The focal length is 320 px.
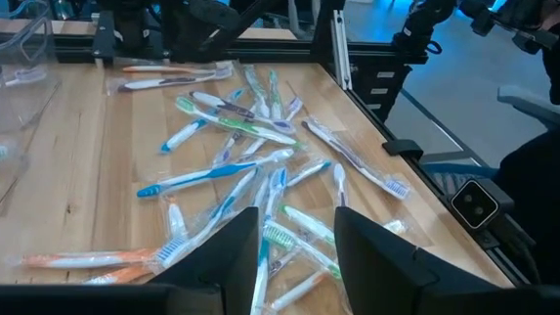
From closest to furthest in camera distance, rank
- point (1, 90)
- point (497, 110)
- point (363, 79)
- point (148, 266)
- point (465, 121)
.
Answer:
point (148, 266), point (1, 90), point (363, 79), point (465, 121), point (497, 110)

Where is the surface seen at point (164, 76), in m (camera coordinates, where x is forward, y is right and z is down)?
(0.528, -0.194, -0.135)

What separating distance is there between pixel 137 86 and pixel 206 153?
0.18 metres

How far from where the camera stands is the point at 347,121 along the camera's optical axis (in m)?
0.52

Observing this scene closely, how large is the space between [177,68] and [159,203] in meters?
0.30

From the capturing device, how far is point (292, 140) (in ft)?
1.41

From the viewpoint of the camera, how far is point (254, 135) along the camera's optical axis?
42.9cm

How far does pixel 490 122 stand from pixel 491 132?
0.15 metres

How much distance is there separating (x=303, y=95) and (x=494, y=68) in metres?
3.74

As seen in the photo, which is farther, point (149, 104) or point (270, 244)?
point (149, 104)

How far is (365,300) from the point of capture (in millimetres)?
81

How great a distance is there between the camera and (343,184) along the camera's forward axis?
386 mm

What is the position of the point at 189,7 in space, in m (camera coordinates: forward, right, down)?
(0.374, -0.108, -0.177)

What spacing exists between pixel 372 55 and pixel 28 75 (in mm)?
622

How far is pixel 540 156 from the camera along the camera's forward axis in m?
0.61

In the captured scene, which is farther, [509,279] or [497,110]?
[497,110]

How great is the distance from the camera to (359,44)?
2.376ft

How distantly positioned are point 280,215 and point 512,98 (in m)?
0.69

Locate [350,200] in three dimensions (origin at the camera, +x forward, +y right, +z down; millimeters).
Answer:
(380, 84, 51)

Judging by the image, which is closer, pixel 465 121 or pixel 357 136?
pixel 357 136

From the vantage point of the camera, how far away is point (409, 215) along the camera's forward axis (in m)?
0.38

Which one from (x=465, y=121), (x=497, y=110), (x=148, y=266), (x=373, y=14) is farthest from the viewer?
(x=373, y=14)

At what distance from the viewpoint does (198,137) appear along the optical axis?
42.2 centimetres
